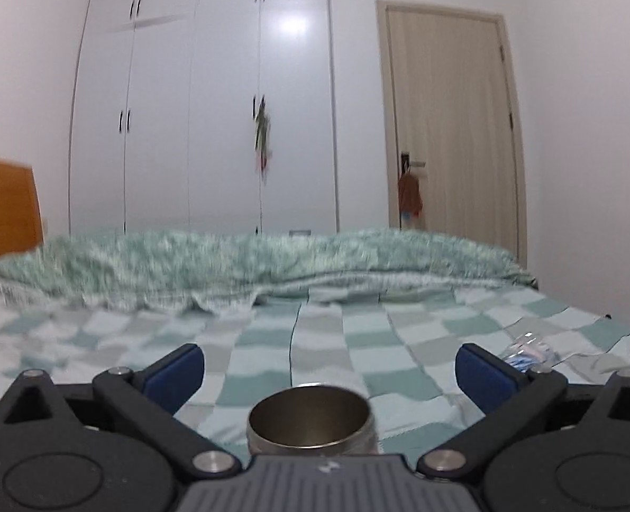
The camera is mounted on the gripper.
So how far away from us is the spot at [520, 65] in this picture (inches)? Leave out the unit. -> 83.6
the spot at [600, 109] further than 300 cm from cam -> nope
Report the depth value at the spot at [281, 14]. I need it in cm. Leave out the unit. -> 211.1
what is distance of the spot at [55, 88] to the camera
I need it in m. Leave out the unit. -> 1.895
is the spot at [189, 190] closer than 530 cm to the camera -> yep
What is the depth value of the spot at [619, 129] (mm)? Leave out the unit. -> 1371
